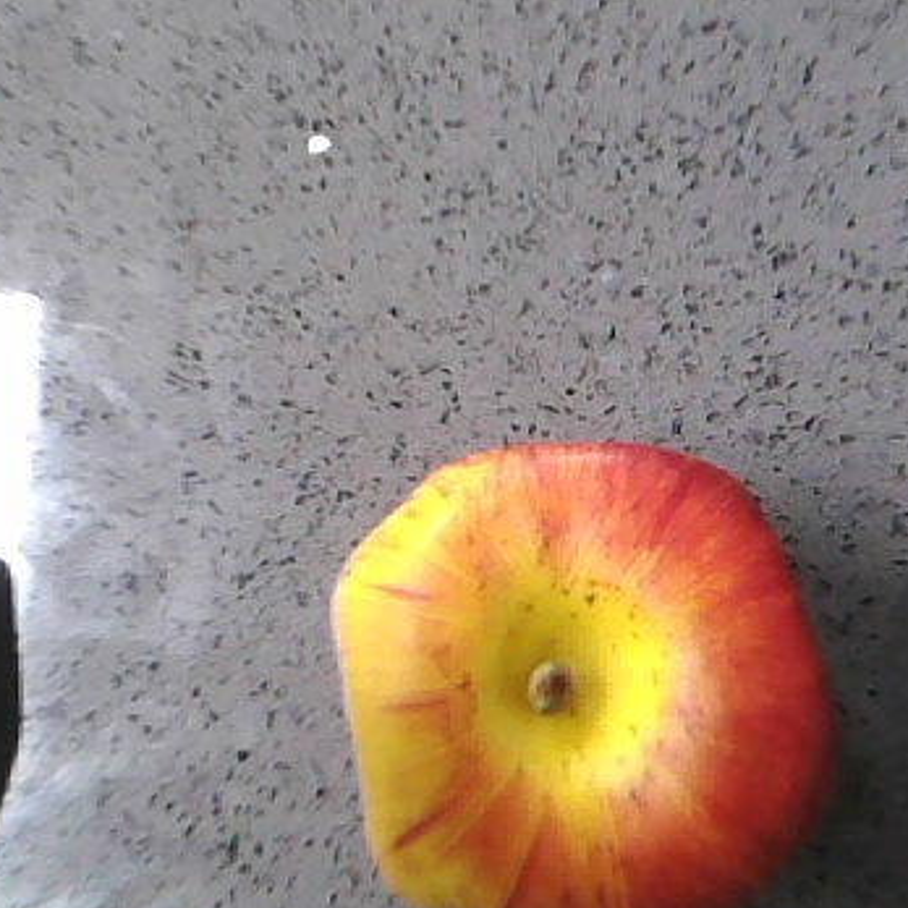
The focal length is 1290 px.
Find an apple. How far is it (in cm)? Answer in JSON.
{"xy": [590, 699], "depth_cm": 16.0}
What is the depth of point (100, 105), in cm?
26.2
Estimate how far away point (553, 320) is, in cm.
23.8
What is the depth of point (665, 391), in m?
0.232
